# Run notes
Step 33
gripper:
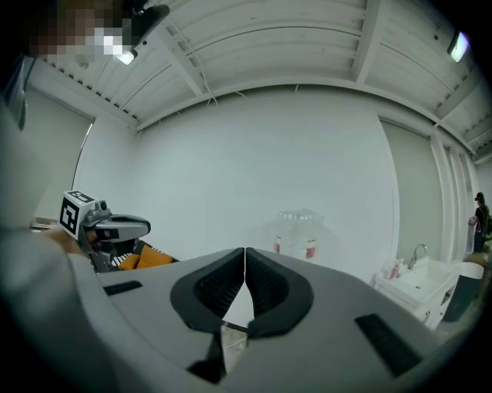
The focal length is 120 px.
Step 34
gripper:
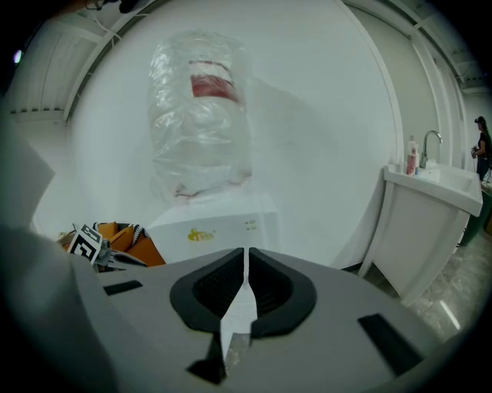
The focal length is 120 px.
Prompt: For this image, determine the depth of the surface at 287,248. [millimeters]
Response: approx. 558 millimetres

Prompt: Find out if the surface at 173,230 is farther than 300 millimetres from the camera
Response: no

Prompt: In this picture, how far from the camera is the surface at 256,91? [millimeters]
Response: approx. 367 millimetres

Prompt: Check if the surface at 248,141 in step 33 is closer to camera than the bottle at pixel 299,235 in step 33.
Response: no

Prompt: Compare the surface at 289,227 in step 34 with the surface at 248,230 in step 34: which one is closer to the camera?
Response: the surface at 248,230 in step 34

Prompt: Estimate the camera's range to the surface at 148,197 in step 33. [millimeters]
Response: approx. 1349 millimetres

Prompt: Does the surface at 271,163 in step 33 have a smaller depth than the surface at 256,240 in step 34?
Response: no

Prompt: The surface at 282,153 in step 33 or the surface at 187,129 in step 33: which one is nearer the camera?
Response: the surface at 282,153 in step 33

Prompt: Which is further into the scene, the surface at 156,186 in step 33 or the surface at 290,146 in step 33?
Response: the surface at 156,186 in step 33

